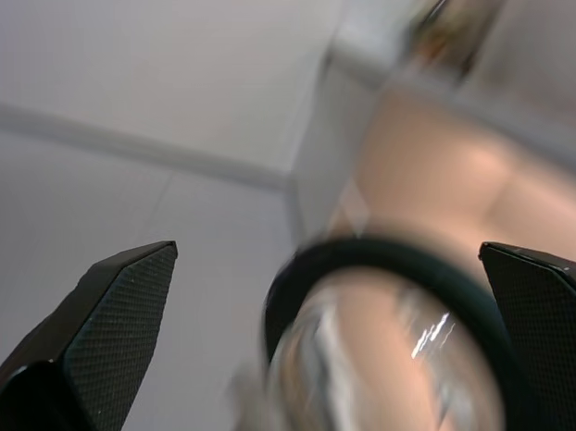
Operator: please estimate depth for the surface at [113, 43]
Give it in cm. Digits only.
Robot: 145.4
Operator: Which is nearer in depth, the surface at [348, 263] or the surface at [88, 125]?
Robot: surface at [348, 263]
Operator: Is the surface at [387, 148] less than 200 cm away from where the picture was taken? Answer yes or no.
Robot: yes
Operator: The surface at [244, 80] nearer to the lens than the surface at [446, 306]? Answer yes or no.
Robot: no
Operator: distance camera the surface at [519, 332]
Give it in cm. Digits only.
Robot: 9.1
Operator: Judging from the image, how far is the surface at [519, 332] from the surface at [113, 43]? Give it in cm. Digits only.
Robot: 171.9
